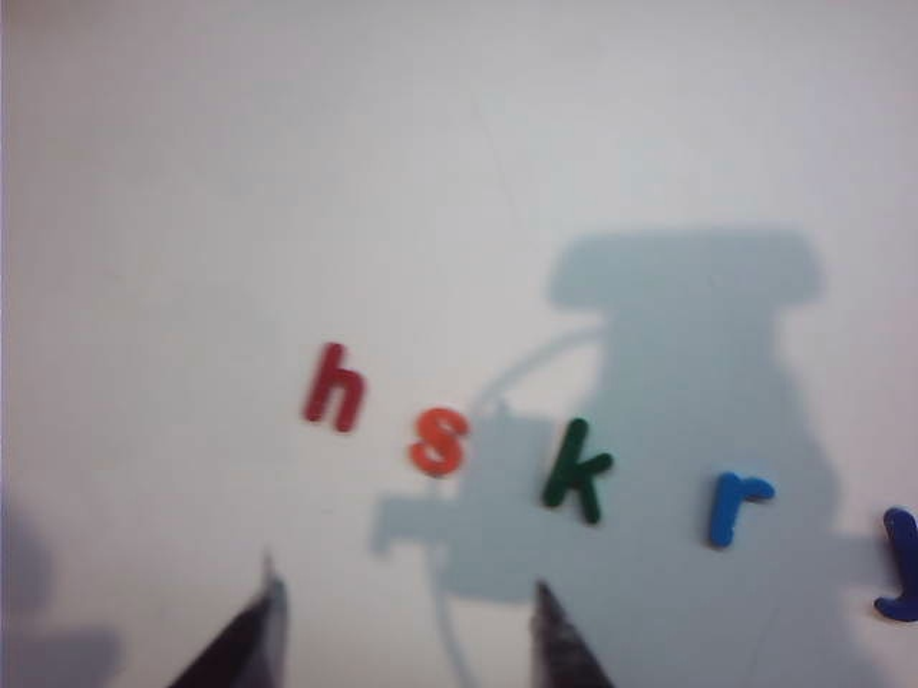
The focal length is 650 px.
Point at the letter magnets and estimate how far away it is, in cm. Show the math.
Position in the image: (438, 442)
Endpoints: (432, 476), (444, 407)
Span in the image = √((444 - 432)² + (476 - 407)²) = 70 px
True span ≈ 2.6 cm
Depth = focal length · true span / span in the image = 650 · 2.6 / 70 = 24.1 cm
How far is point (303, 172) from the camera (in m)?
0.274
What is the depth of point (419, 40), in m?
0.268
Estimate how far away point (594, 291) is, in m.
0.234
